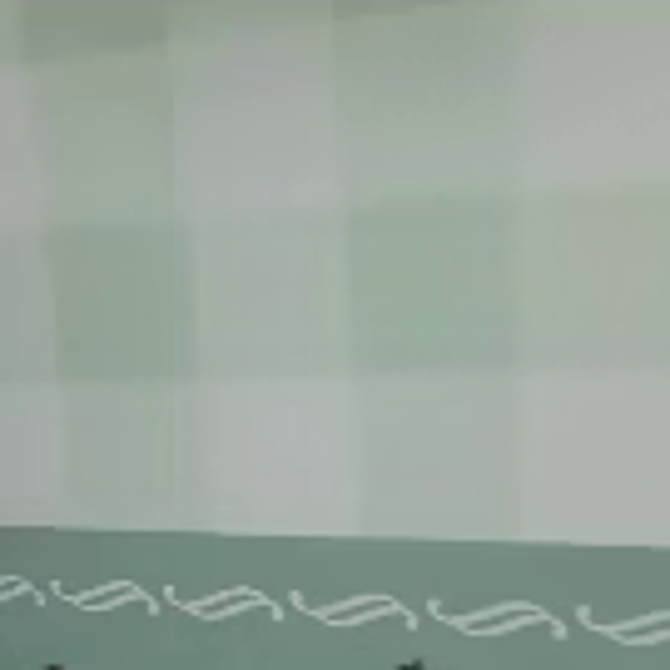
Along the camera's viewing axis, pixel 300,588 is 28.5 cm out.
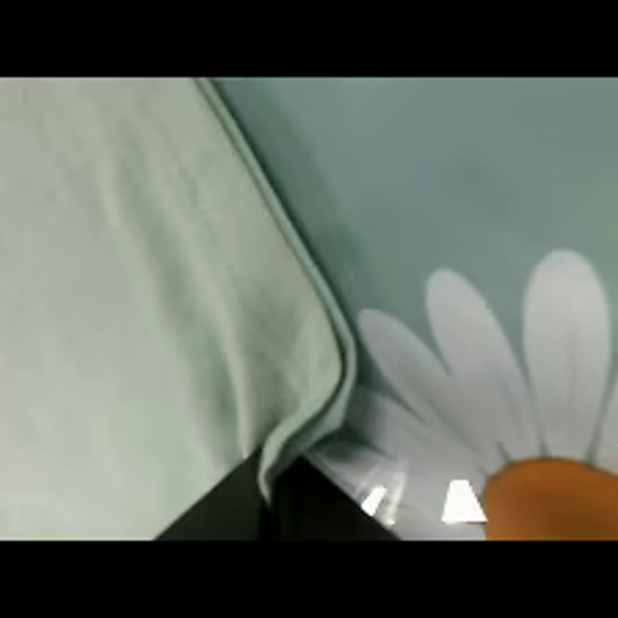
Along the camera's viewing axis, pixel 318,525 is 13.8 cm out.
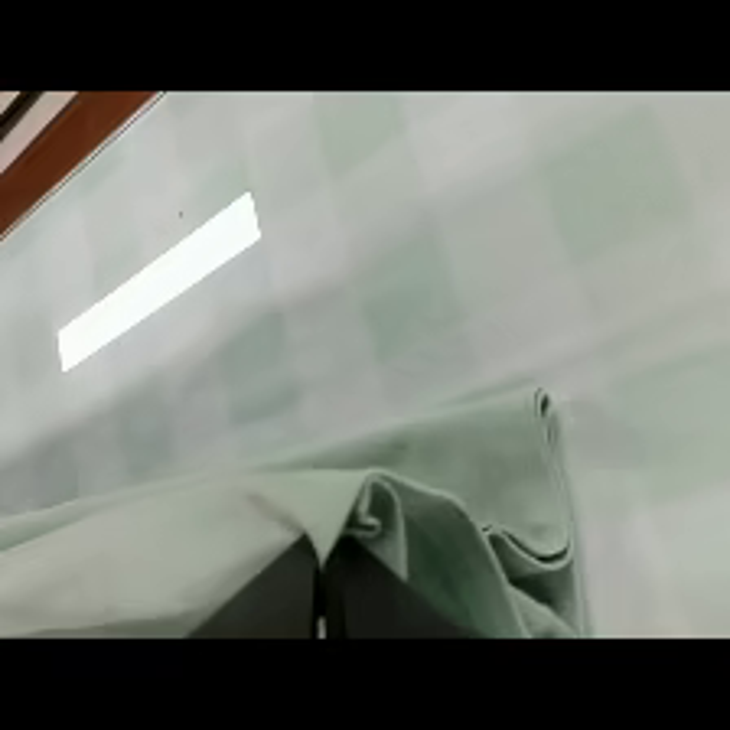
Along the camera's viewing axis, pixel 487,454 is 24.7 cm out.
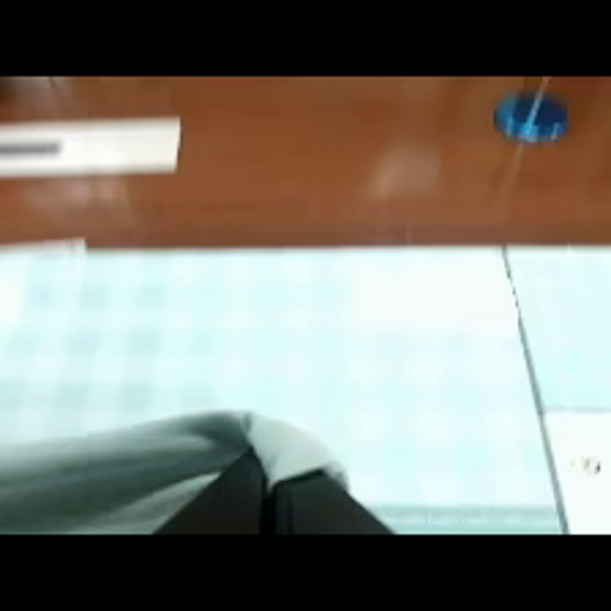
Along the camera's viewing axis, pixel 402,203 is 93.1 cm out.
